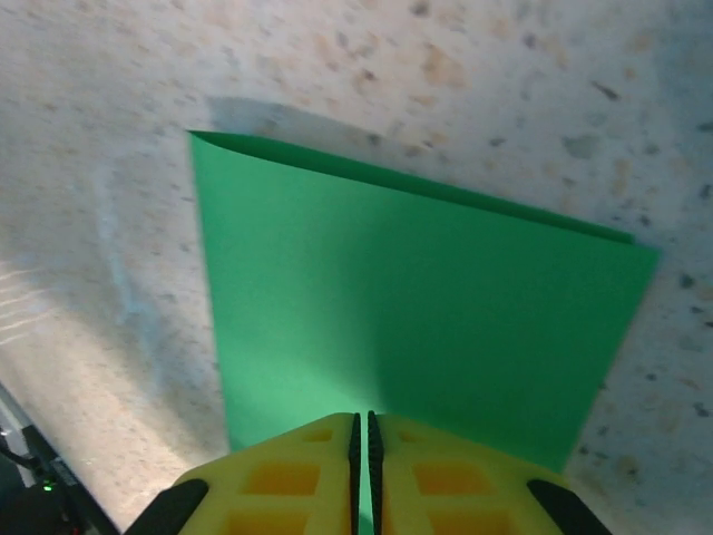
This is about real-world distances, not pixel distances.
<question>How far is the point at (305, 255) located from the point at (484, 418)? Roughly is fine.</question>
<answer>Looks like 5 centimeters.</answer>
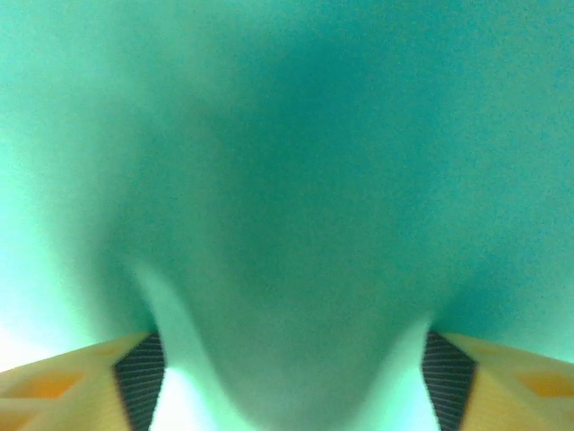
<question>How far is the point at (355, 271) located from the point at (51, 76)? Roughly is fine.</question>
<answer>Looks like 8 centimeters.</answer>
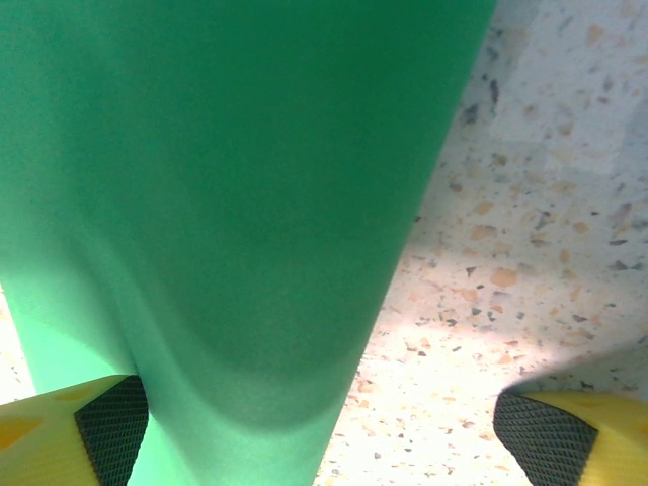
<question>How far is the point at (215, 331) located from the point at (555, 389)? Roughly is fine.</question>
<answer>Looks like 7 centimeters.</answer>
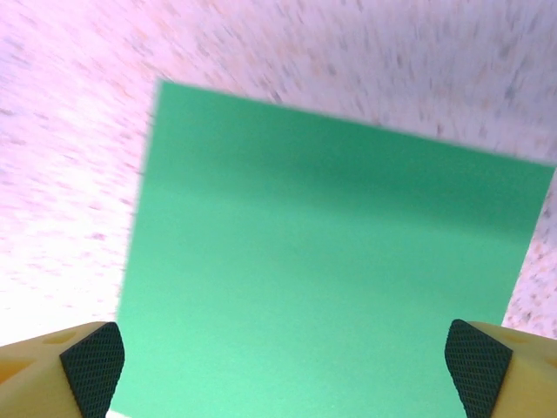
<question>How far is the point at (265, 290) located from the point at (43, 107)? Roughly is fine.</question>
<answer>Looks like 16 centimeters.</answer>
